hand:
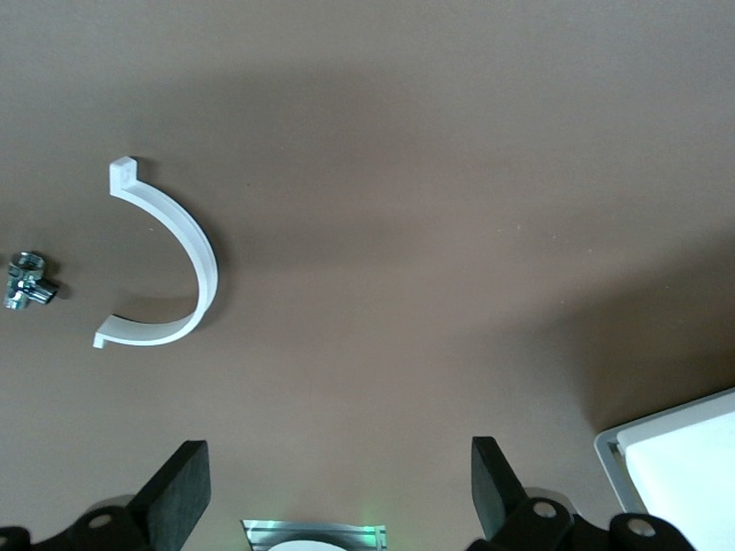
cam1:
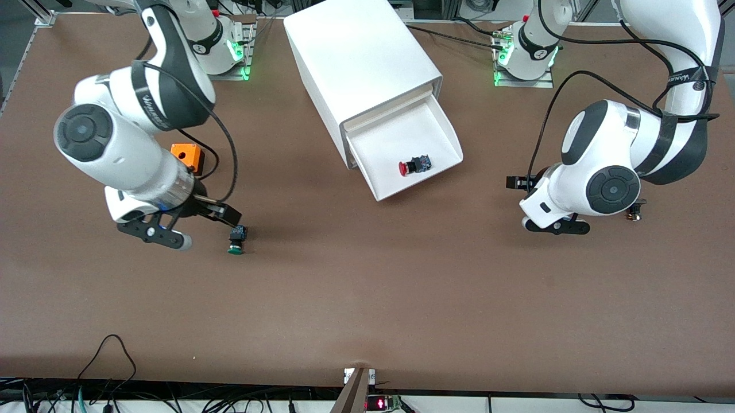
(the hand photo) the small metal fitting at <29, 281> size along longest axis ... 0.046 metres
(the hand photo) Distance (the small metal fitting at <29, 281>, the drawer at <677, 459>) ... 0.631 metres
